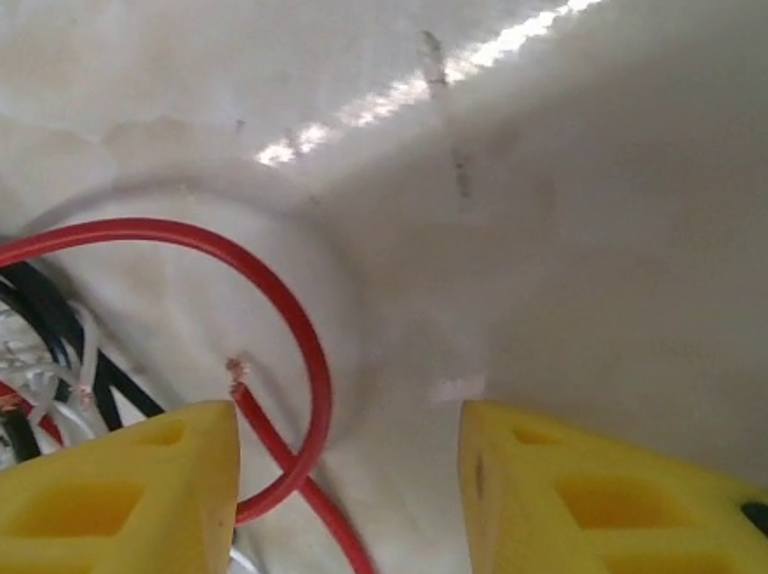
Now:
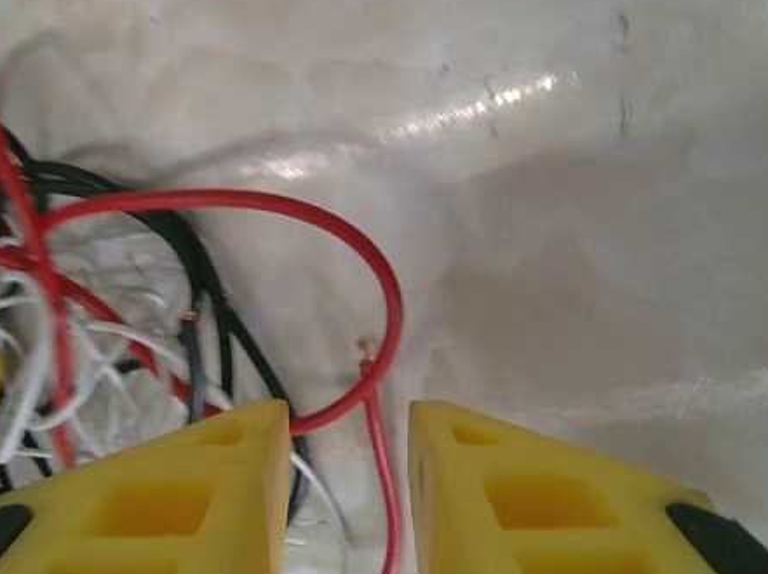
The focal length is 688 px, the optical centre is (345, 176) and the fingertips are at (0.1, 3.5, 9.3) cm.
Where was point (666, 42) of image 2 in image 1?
[493, 61]
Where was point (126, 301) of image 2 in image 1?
[15, 380]
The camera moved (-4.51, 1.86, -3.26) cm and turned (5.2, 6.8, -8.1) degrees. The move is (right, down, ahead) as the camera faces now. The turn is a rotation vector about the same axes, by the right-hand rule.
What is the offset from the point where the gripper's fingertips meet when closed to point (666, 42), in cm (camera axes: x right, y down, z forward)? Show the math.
Match in image 1: (493, 61)
Lens distortion: small
With the camera's turn undone = (493, 61) rotated by (-5.2, -6.8, 8.1) degrees = (418, 141)
Parallax in x = 418 - 666 = -248 px
Pixels from centre = 418 - 345 = 73 px
Depth = (focal length * move right - pixels from centre * move ahead) / parallax = (688 * (-4.51) - 73 * (-3.26)) / (-248) = (-3102.88 - (-237.98)) / (-248) = -2864.9 / (-248) = 11.6 cm
Right of the camera = (x - centre x) * depth / focal length = (666 - 345) * 11.6 / 688 = 5.4 cm
Down from the camera = (y - centre y) * depth / focal length = (42 - 176) * 11.6 / 688 = -2.3 cm
Offset = (right, down, depth) - fingertips = (5.4, -2.3, 11.6) - (0.1, 3.5, 9.3) = (5.3, -5.8, 2.3) cm
Between the fingers? no
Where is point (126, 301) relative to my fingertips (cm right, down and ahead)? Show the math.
Match in image 1: (15, 380)
Lens distortion: small
With the camera's turn undone = (15, 380) rotated by (-5.2, -6.8, 8.1) degrees = (-138, 407)
Parallax in x = -138 - 126 = -264 px
Pixels from centre = -138 - 345 = -483 px
Depth = (focal length * move right - pixels from centre * move ahead) / parallax = (688 * (-4.51) - (-483) * (-3.26)) / (-264) = (-3102.88 - 1574.58) / (-264) = -4677.46 / (-264) = 17.7 cm
Right of the camera = (x - centre x) * depth / focal length = (126 - 345) * 17.7 / 688 = -5.6 cm
Down from the camera = (y - centre y) * depth / focal length = (301 - 176) * 17.7 / 688 = 3.2 cm
Offset = (right, down, depth) - fingertips = (-5.6, 3.2, 17.7) - (0.1, 3.5, 9.3) = (-5.7, -0.3, 8.4) cm
Between the fingers? no
